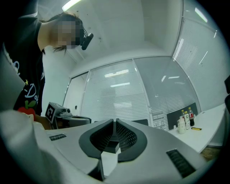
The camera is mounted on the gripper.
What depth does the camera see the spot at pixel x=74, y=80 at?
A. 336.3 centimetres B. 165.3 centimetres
B.
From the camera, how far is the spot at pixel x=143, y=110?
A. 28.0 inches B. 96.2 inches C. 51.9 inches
A.
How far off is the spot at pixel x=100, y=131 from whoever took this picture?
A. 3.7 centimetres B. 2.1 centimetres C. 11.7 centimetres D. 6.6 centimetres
D.
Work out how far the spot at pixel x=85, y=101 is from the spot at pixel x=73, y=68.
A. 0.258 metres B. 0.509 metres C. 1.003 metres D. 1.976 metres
D.
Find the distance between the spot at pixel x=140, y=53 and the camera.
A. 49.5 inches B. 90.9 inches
A.
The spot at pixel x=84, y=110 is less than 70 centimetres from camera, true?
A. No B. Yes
A.
